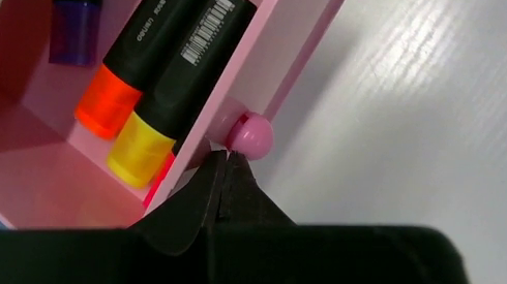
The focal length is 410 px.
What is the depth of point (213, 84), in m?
0.166
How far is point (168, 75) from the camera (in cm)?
16.6
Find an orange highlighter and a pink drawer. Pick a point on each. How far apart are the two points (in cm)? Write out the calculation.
Orange highlighter: at (155, 28), depth ≈ 16.7 cm
Pink drawer: at (16, 146), depth ≈ 19.3 cm
Difference in the image plane ≈ 8.9 cm
Depth difference = 19.3 - 16.7 = 2.6 cm
Distance = √(difference in the image plane² + depth difference²) = √(8.9² + 2.6²) = 9.3 cm
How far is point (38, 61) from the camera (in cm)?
21.8
